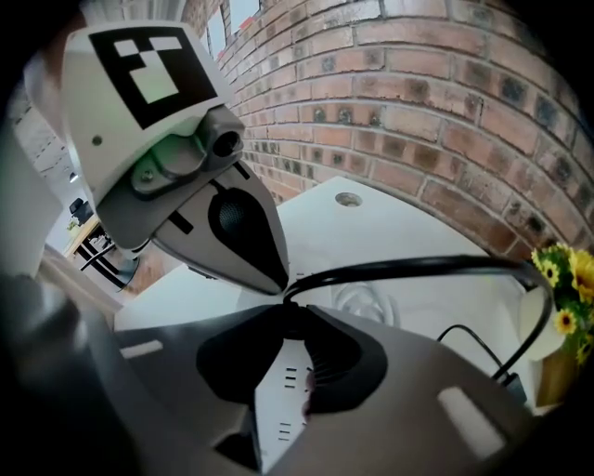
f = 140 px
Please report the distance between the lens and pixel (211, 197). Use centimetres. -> Maybe 7.9 cm.
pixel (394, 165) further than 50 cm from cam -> No.
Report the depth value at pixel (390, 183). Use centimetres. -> I'd estimate 27.6 cm.
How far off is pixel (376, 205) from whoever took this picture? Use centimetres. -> Roughly 26.3 cm.
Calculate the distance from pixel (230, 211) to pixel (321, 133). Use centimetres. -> Roughly 36.5 cm.
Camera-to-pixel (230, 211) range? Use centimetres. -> Close to 10.8 cm.
